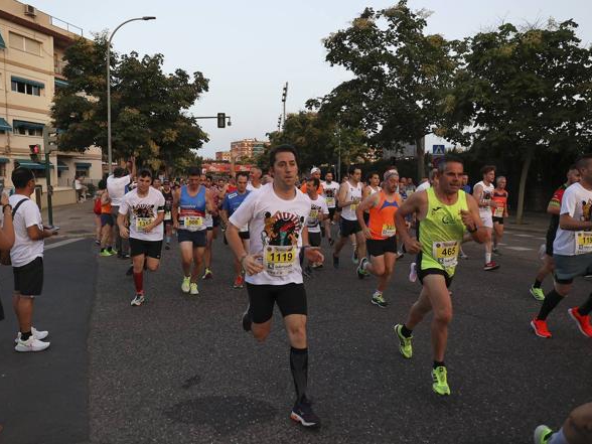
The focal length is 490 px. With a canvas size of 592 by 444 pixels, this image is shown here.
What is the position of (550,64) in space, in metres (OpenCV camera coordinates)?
(9.85, -6.08, 18.95)

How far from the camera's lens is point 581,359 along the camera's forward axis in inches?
180

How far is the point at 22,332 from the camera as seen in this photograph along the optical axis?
16.0 feet

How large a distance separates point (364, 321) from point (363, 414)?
2475 mm

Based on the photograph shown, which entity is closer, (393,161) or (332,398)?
(332,398)

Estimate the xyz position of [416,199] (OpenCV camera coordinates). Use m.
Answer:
(1.04, -0.19, 4.22)

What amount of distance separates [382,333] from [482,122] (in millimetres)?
17935

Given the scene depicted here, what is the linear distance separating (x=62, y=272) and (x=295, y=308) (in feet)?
24.0

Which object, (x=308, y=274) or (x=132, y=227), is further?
(x=308, y=274)

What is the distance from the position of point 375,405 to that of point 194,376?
156cm

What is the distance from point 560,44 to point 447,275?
60.6 ft

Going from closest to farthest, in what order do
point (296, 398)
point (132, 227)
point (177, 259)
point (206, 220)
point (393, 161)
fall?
point (296, 398), point (132, 227), point (206, 220), point (177, 259), point (393, 161)

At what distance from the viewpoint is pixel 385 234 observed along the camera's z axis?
22.6 ft

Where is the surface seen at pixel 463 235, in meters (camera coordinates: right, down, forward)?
(1.44, 0.11, 4.20)

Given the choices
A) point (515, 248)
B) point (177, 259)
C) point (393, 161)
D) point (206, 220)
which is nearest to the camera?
point (206, 220)

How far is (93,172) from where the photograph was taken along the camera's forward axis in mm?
48448

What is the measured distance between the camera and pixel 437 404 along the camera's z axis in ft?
11.9

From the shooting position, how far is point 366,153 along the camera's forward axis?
180ft

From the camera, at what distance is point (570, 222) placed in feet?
16.3

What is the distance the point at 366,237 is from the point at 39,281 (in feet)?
13.4

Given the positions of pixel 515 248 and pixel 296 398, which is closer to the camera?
pixel 296 398

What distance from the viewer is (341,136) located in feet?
158

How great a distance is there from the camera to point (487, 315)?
6175 mm
